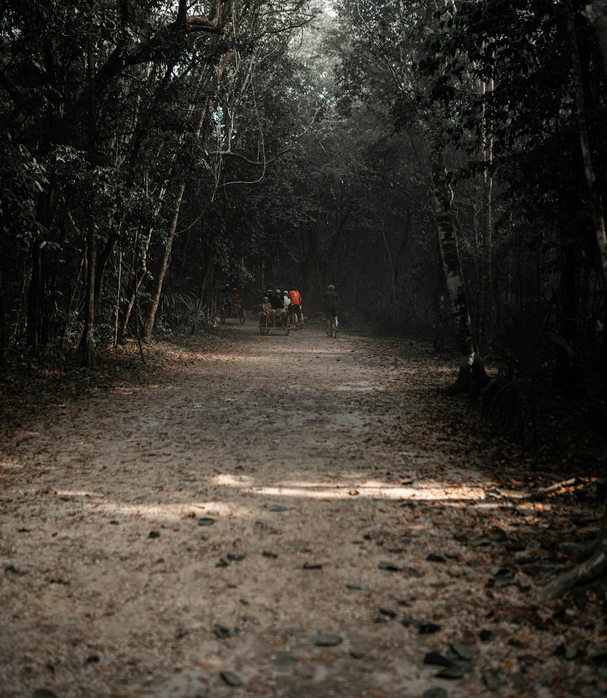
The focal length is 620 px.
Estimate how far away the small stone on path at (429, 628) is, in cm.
336.5
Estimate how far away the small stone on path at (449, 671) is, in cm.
297.3
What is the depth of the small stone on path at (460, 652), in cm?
314.8
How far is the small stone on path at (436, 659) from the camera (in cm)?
308.0
